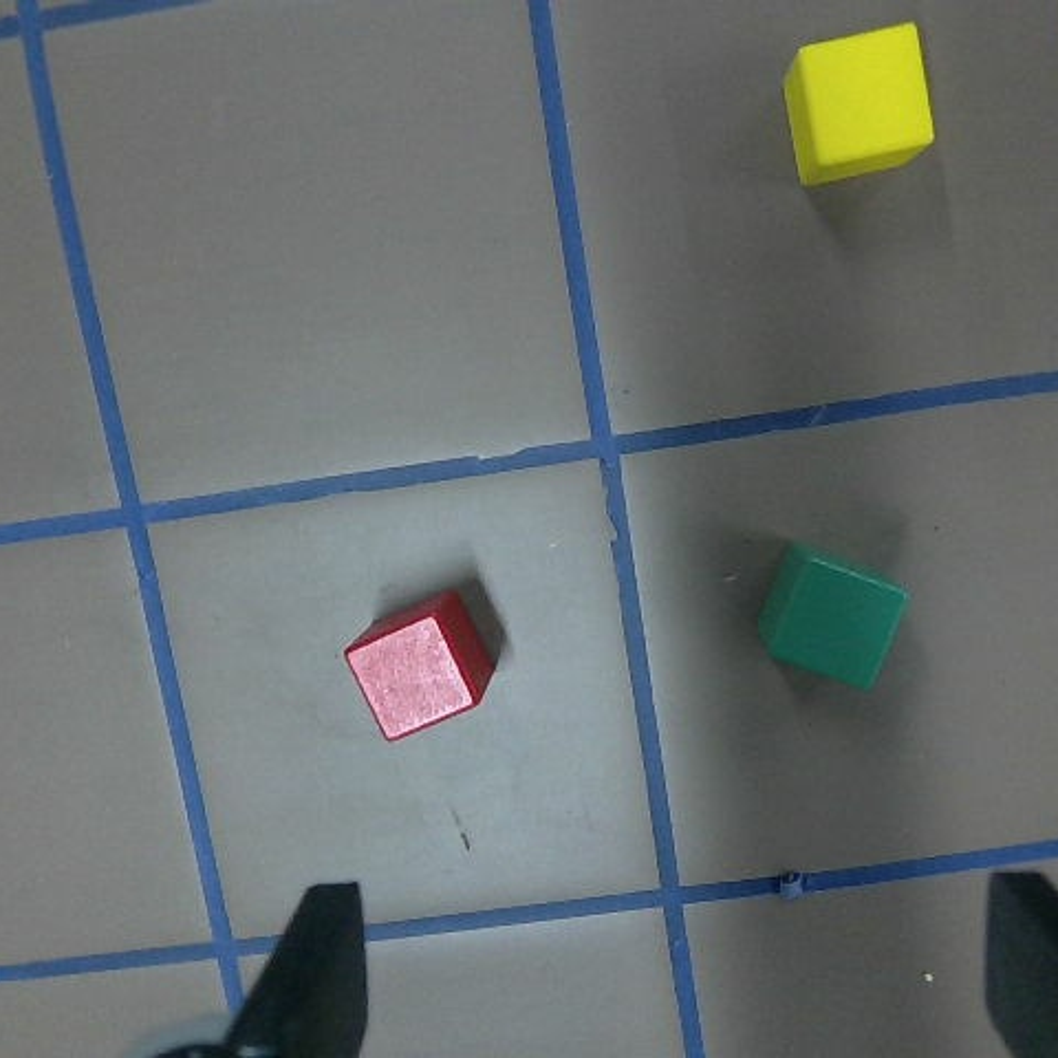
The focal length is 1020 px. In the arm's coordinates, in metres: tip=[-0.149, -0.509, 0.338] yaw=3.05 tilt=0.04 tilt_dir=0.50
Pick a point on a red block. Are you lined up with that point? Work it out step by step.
Red block: at (422, 666)
Where the gripper would land: (642, 552)
Error right in the picture ≈ -0.102 m
Error up in the picture ≈ -0.045 m
Picture right, in the arm's axes = (cos(yaw), sin(yaw)) = (cos(3.05), sin(3.05)) = (-0.996, 0.091)
Picture up, in the arm's axes = (-sin(yaw), cos(yaw)) = (-0.091, -0.996)
Move = error right * picture right + error up * picture up = -0.102 * (-0.996, 0.091) + (-0.045) * (-0.091, -0.996) = (0.106, 0.036) m
Target = tip + move = (-0.149, -0.509) + (0.106, 0.036) = (-0.043, -0.473) m
Length of the move = sqrt(0.106^2 + 0.036^2) = 0.112 m
Lined up (within 0.02 m)? 0.112 >= 0.02, so no
